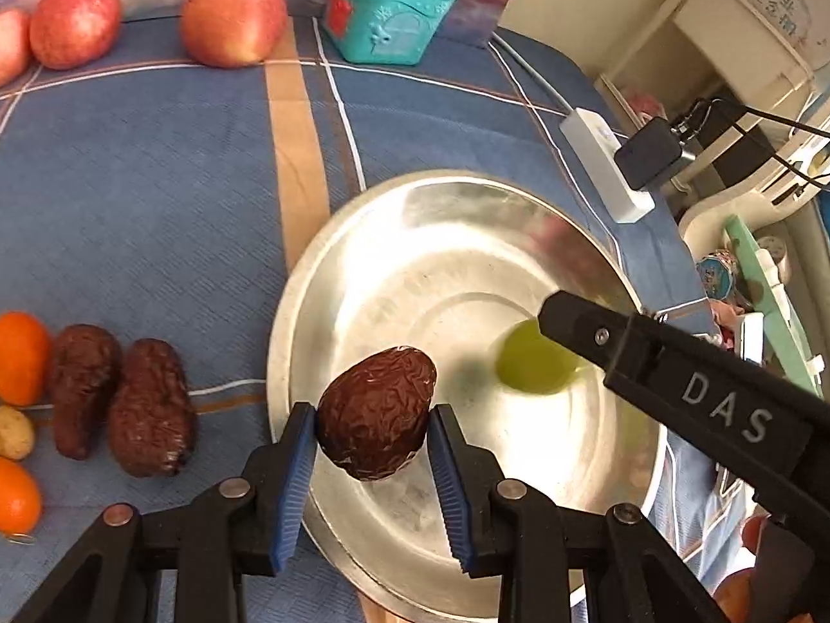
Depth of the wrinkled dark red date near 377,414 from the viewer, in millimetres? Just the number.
108
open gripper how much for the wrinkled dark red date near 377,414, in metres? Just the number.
0.044
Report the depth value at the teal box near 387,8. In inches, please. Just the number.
8.6
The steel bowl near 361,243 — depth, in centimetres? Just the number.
17.9
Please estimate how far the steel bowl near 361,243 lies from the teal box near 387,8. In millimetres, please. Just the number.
184
